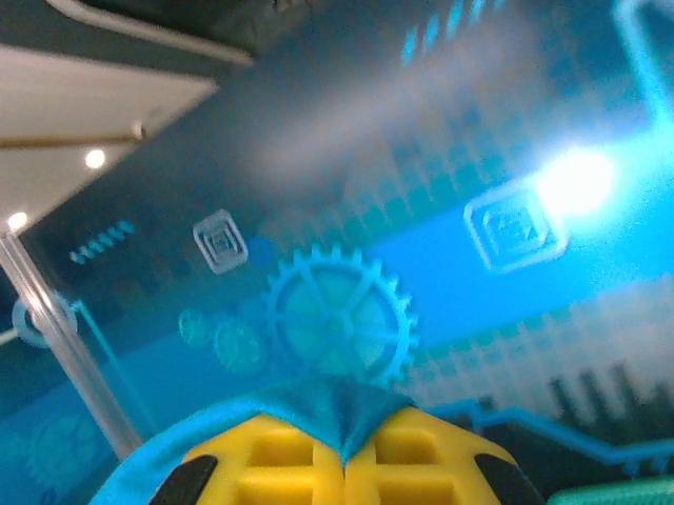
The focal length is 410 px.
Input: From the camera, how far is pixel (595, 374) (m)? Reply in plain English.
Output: The distance between the lens and pixel (595, 374) is 0.594 metres.
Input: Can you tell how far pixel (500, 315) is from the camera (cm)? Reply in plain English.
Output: In camera coordinates, pixel (500, 315) has a depth of 61.5 centimetres.
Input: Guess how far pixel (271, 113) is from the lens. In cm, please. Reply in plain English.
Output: Pixel (271, 113) has a depth from the camera of 63.6 centimetres.
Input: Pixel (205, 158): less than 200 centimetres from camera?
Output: Yes.
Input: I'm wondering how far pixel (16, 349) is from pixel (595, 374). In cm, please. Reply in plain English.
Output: The 3D distance between pixel (595, 374) and pixel (16, 349) comes to 106.1 centimetres.
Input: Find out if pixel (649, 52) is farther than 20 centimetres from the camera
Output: Yes.
